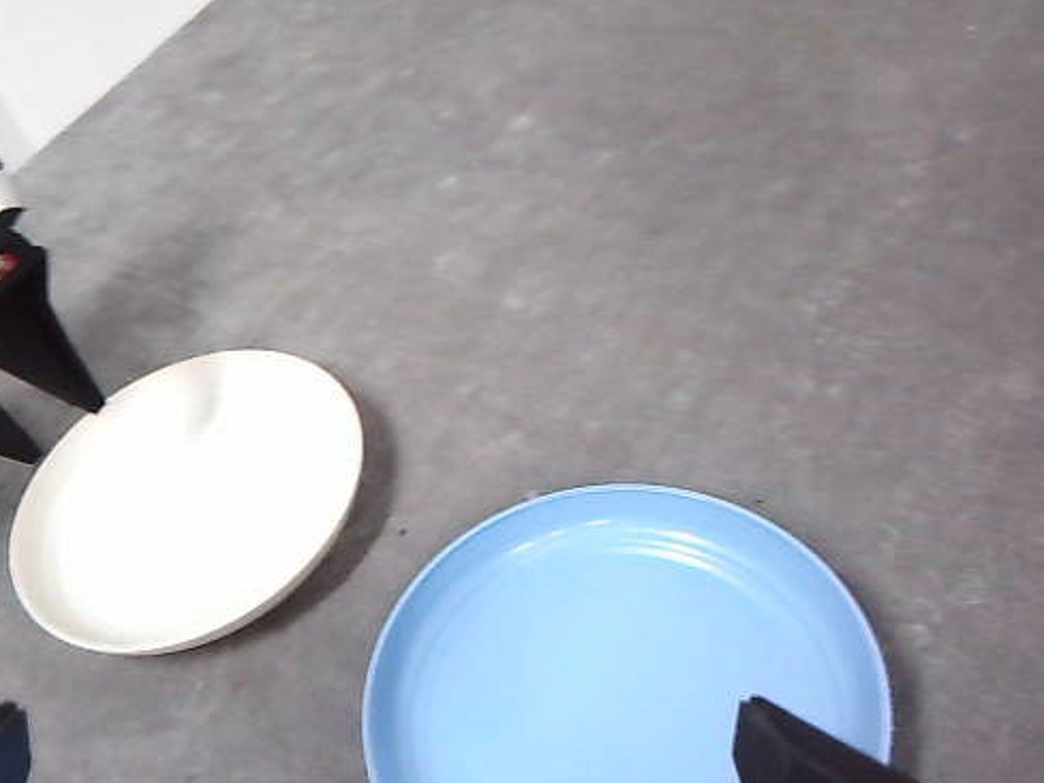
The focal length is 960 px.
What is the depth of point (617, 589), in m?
0.423
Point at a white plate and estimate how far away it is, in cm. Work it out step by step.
Pixel: (189, 501)
Endpoints: (29, 610), (349, 396)
Size in the image = √((349 - 29)² + (610 - 396)²) = 385 px
Real size ≈ 19.8 cm
Depth = focal length · real size / size in the image = 960 · 19.8 / 385 = 49.4 cm
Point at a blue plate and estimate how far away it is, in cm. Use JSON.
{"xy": [561, 674], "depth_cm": 40.7}
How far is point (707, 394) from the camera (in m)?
0.482
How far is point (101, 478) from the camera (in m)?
0.558
